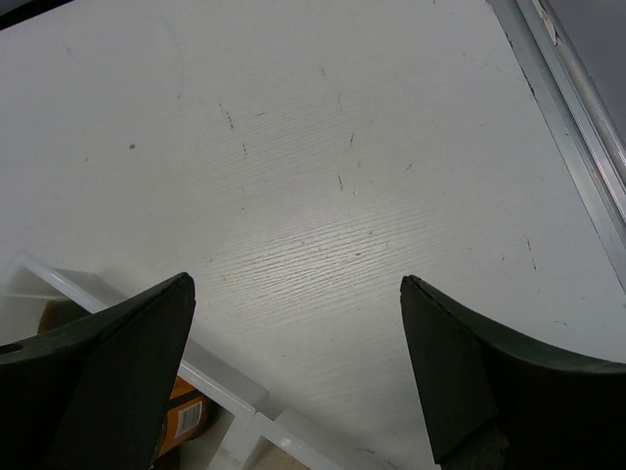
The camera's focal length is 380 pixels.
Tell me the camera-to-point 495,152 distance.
0.336 metres
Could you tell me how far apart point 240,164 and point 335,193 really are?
0.101 metres
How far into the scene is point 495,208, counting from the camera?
0.327 metres
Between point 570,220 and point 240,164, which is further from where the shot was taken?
Point 240,164
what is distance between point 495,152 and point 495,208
0.051 metres
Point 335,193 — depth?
0.356 metres
